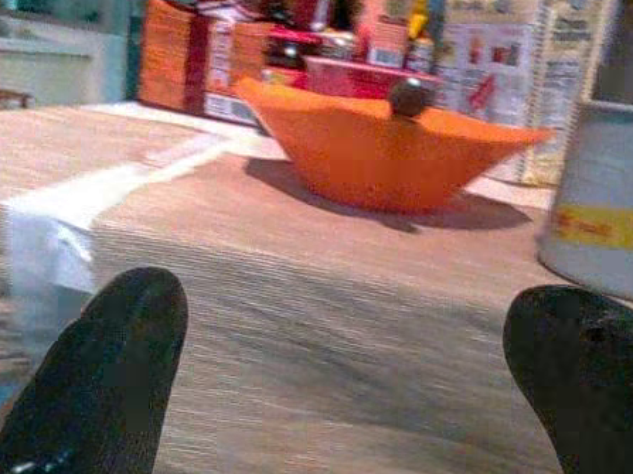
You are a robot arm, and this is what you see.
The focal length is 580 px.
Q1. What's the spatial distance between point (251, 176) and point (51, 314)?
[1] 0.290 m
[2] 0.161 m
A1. 2

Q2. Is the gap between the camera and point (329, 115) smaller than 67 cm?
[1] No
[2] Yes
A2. 2

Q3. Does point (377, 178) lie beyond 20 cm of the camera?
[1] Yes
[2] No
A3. 1

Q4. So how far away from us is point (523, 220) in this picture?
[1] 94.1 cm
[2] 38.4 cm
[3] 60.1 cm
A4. 2

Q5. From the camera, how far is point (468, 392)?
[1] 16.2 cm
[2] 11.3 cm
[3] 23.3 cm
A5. 3

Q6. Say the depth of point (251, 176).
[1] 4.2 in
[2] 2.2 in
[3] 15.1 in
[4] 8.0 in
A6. 3

